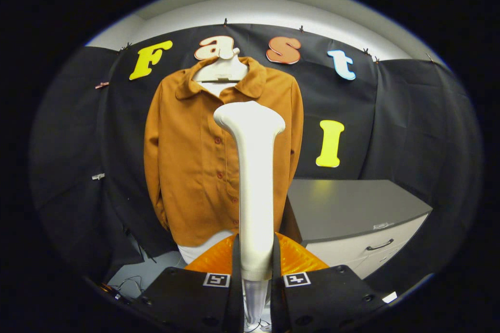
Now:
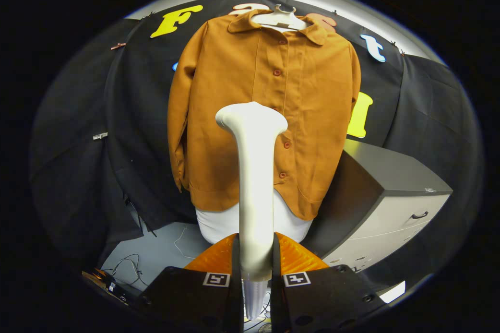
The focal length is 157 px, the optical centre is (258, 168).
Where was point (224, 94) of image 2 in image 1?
[182, 165]
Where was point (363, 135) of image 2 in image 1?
[336, 164]
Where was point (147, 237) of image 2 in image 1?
[147, 262]
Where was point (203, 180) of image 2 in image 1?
[178, 225]
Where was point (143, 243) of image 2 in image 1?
[145, 267]
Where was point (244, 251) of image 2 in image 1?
on the gripper
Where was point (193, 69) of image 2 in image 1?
[156, 139]
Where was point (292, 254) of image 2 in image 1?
on the gripper
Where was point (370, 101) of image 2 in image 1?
[342, 128]
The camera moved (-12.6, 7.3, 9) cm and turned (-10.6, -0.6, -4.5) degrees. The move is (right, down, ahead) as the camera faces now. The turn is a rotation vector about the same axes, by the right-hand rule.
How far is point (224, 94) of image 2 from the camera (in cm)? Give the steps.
Same point in image 1: (182, 165)
Lens distortion: too large to triangulate
Estimated depth ≈ 28.5 cm
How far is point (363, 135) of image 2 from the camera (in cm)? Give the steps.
Same point in image 1: (336, 164)
Lens distortion: too large to triangulate
Estimated depth ≈ 78.9 cm
